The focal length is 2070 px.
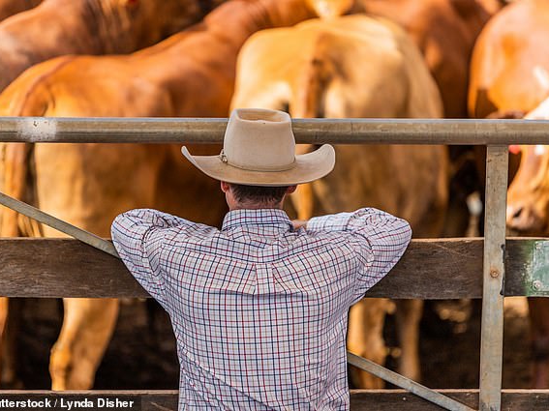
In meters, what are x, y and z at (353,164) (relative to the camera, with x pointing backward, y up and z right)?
(-8.68, 0.17, 0.33)

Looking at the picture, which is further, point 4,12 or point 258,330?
point 4,12

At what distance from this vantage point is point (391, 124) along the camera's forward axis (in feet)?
13.5

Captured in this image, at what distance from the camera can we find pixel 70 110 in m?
8.31

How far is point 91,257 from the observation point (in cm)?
425

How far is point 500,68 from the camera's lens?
10971mm

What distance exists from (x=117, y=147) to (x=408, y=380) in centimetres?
426

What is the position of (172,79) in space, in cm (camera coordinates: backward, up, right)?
(-933, 57, -46)

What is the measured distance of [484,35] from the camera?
37.7ft

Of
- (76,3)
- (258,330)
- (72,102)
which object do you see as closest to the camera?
(258,330)

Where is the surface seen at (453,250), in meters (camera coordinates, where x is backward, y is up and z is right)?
(-4.29, -0.09, 0.37)

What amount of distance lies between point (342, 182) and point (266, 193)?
4763mm

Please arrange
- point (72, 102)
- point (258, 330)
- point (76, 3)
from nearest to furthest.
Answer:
point (258, 330) → point (72, 102) → point (76, 3)

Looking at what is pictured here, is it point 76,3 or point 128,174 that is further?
point 76,3

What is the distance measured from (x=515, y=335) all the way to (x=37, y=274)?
733cm

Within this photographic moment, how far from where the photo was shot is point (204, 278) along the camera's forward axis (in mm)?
3787

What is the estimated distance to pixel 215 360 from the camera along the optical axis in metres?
3.84

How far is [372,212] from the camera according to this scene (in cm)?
416

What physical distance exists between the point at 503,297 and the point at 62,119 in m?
0.97

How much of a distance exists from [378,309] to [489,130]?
16.0ft

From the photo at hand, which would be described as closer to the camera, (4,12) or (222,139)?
(222,139)

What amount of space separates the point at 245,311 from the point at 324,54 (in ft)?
16.5

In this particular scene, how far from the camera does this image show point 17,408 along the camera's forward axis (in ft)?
14.5
